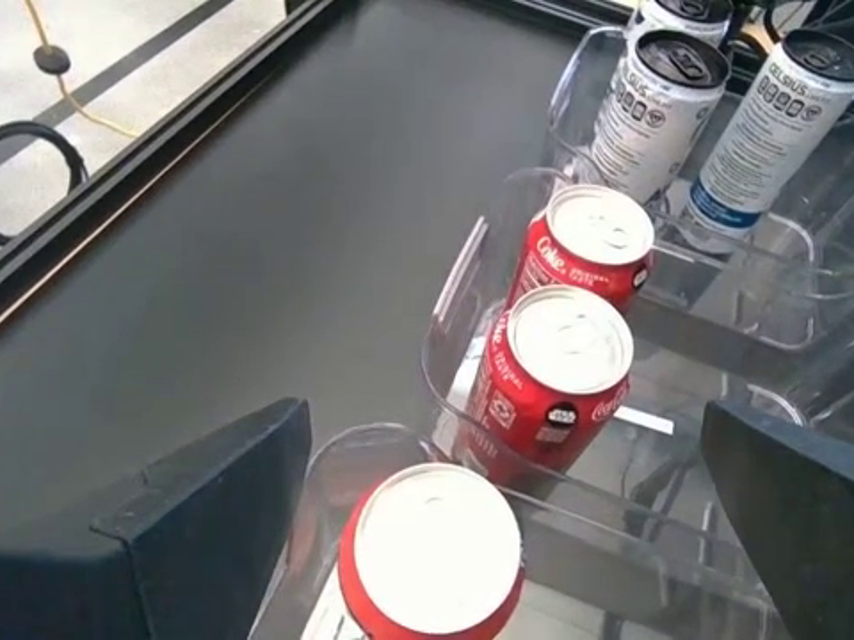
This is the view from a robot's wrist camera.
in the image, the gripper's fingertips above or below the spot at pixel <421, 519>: above
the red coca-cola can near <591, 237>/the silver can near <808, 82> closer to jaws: red coca-cola can
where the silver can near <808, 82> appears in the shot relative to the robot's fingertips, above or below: above
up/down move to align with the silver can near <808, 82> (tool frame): up 7.6 cm
